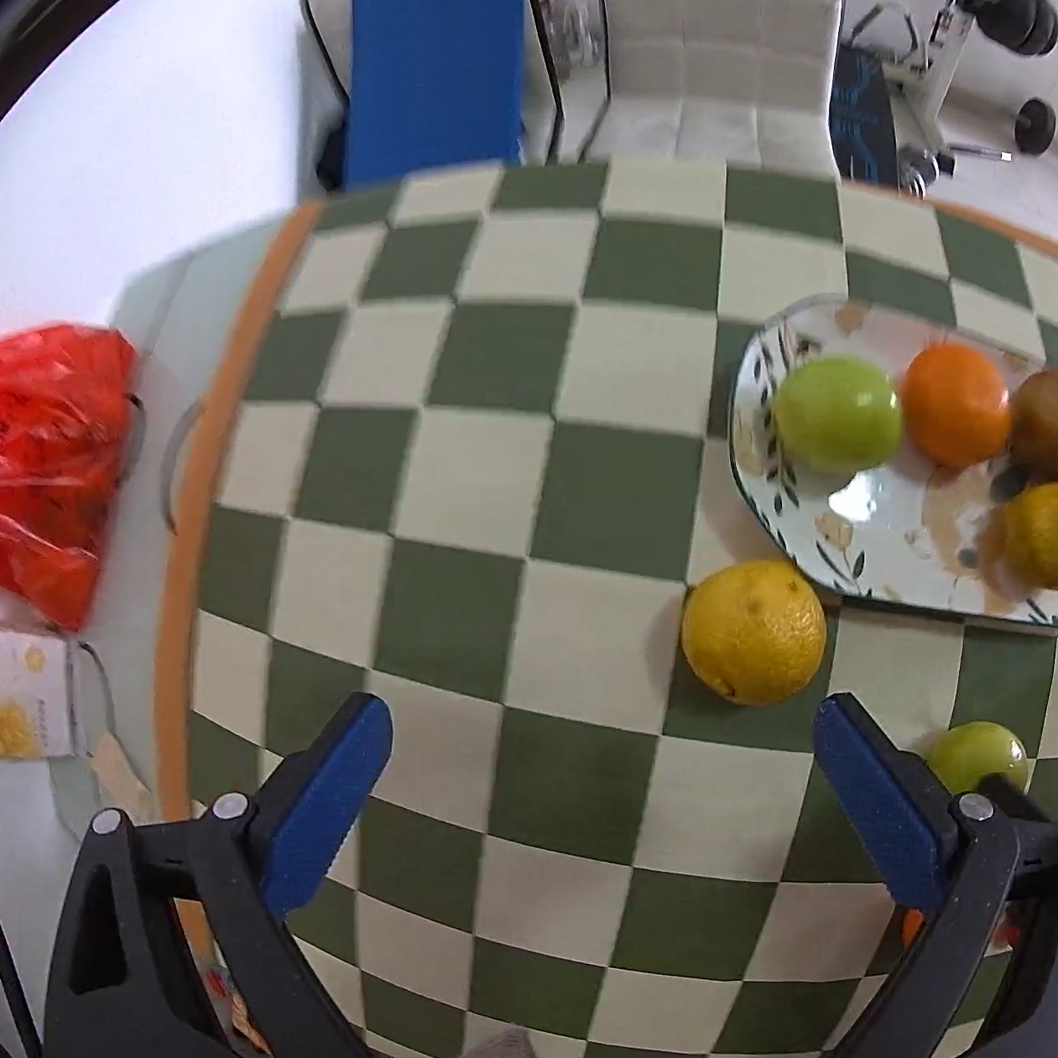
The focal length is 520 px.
Where would the green fruit at (839, 419) land, bottom or top, once the image is given a quarter-turn counterclockwise? top
With pixel rows counted downward from the top edge, which has the smaller row number, the yellow lemon at (755, 628) or the green fruit at (839, 419)? the green fruit
